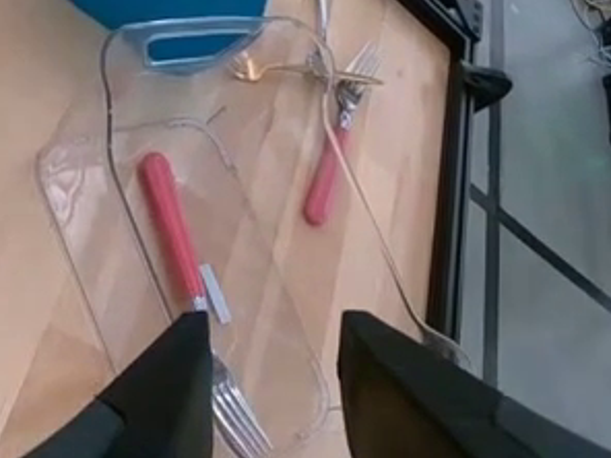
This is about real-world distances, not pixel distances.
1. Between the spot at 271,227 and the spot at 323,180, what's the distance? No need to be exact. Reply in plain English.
Taking depth into account, the spot at 271,227 and the spot at 323,180 are 0.07 m apart.
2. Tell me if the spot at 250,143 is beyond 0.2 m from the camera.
Yep
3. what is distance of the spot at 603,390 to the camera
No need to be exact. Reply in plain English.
From where the picture was taken, the spot at 603,390 is about 2.65 m away.
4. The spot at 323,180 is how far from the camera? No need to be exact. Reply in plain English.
The distance between the camera and the spot at 323,180 comes out to 0.53 m.
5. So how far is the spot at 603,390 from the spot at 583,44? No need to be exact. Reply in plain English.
The Euclidean distance from the spot at 603,390 to the spot at 583,44 measures 1.99 m.
